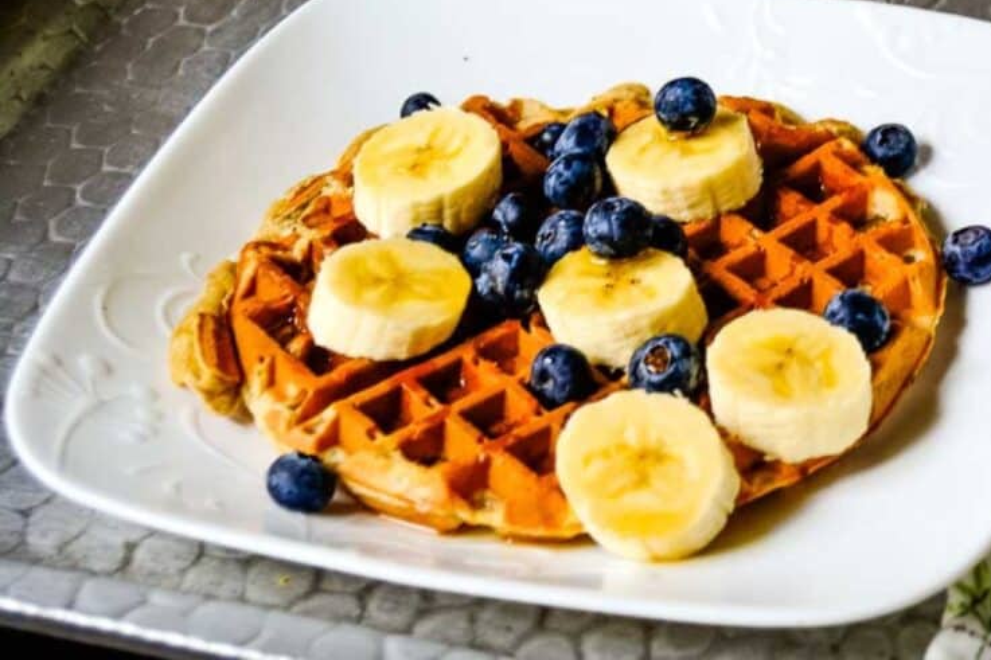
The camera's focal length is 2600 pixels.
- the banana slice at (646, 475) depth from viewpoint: 493 mm
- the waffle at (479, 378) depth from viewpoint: 532 mm
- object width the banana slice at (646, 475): 32 mm
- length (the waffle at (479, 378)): 158 mm
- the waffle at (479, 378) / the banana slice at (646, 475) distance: 55 mm
